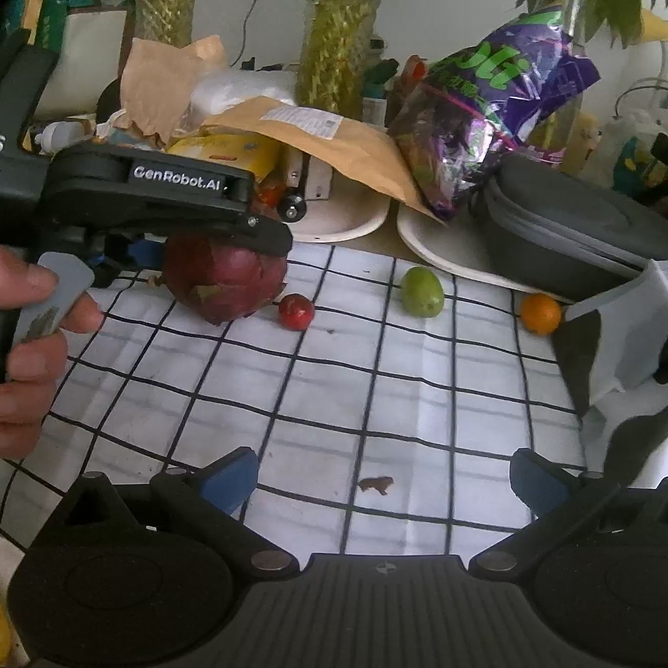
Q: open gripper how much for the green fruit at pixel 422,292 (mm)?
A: Around 29 millimetres across.
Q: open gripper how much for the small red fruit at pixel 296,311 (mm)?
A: Around 22 millimetres across.
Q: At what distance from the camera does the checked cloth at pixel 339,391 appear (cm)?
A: It's about 20.3 centimetres away.
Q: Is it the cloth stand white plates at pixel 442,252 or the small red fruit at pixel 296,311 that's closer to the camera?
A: The nearer one is the small red fruit.
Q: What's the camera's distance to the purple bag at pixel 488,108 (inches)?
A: 9.7 inches.
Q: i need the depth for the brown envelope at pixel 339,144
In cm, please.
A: It's roughly 25.3 centimetres from the lens.
